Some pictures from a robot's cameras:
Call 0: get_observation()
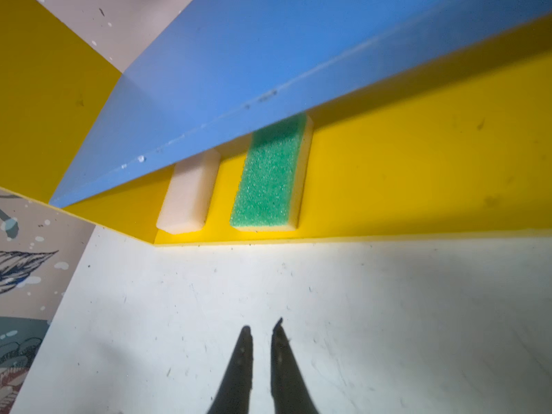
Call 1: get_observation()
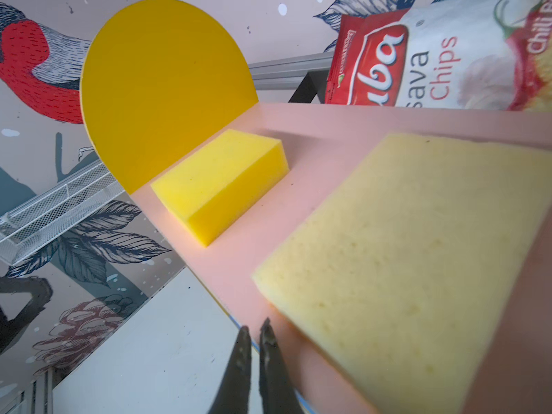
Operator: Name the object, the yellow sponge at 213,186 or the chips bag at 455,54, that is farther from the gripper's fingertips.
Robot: the chips bag
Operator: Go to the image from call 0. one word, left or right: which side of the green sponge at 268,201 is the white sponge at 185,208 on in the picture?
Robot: left
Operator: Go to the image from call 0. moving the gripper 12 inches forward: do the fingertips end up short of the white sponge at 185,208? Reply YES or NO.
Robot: NO
